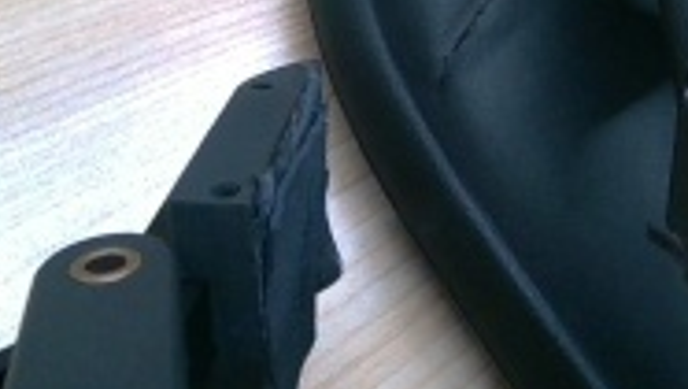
1. Camera distance of pixel (538, 309) in inches? Leave out the unit.
5.9
2. Pixel (390, 201) is how far from the camera in inches? Leave out the unit.
6.7
3. Answer this for the image: pixel (442, 327) closer to the camera than pixel (75, 361)? Return a boolean.
false
4. Camera distance of pixel (401, 383) in inches? Leave out the unit.
6.2
5. I need to know if pixel (634, 190) is closer than 10 in to the camera. Return a boolean.
true
